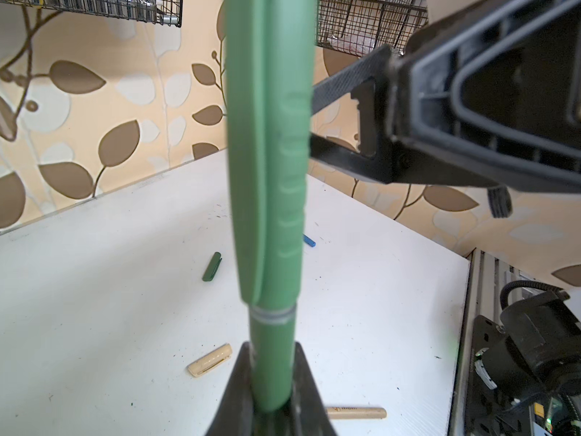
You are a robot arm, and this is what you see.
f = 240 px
Question: If you measured from the camera, would the point at x=118, y=210 or the point at x=103, y=355 be closer?
[a] the point at x=103, y=355
[b] the point at x=118, y=210
Answer: [a] the point at x=103, y=355

Question: Estimate depth: the point at x=172, y=379.
[a] 298 mm
[b] 156 mm
Answer: [a] 298 mm

Question: So how far is the point at x=165, y=69 from the point at x=385, y=297?
[a] 648 mm
[b] 372 mm
[c] 1127 mm
Answer: [a] 648 mm

Question: What's the depth to the point at x=165, y=69?
[a] 339 mm
[b] 532 mm
Answer: [b] 532 mm

